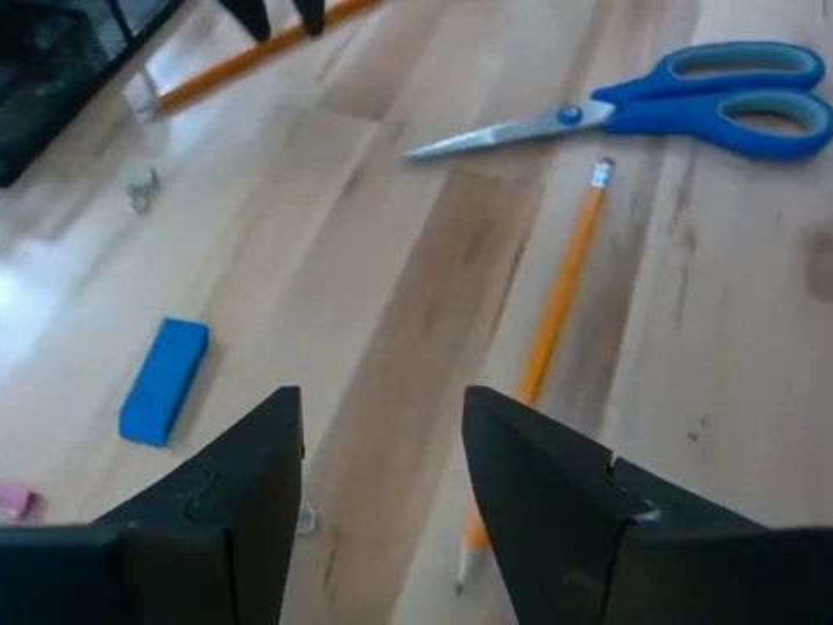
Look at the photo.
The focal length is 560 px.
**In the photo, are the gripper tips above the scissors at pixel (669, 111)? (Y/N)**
N

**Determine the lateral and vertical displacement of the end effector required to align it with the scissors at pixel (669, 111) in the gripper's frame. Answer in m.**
right by 0.137 m, then up by 0.057 m

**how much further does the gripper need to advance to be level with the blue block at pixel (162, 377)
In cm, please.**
10.2 cm

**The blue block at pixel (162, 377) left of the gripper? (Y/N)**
Y

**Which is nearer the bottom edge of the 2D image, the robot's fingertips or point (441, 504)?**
point (441, 504)

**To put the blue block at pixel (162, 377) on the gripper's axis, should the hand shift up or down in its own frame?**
down

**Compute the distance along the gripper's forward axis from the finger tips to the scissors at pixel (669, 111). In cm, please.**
17.2 cm

